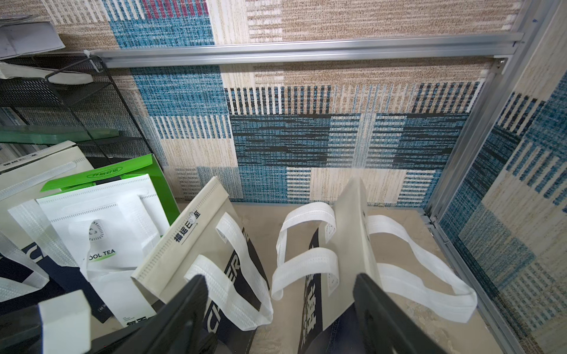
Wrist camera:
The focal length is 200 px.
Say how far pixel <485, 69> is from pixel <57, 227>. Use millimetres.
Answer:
738 millimetres.
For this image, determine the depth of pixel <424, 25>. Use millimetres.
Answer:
365 millimetres.
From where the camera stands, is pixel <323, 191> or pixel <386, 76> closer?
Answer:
Pixel <386, 76>.
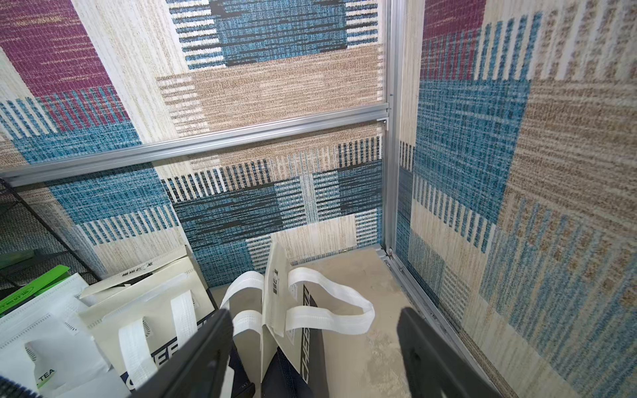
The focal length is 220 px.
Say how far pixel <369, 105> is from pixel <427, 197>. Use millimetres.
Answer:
235 millimetres.
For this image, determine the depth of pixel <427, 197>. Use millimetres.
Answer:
500 millimetres.
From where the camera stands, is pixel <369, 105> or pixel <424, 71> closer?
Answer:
Pixel <424, 71>.
